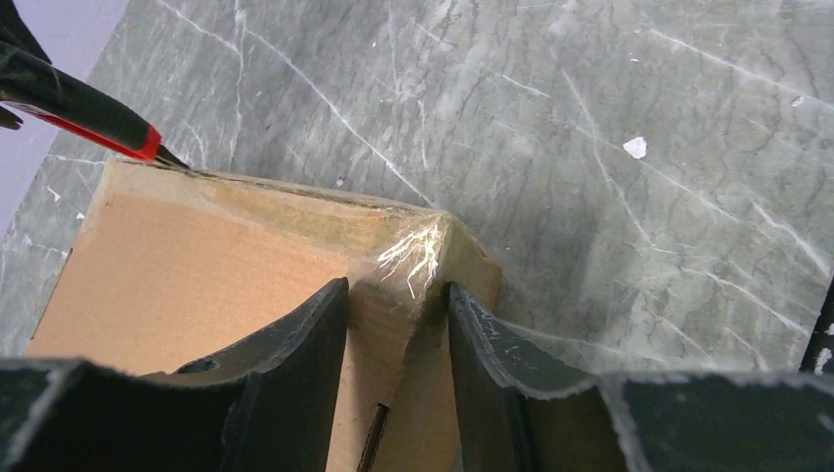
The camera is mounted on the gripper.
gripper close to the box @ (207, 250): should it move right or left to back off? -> right
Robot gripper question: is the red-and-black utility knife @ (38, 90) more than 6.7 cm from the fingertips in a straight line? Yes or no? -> yes
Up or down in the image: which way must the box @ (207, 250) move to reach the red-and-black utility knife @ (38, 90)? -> up
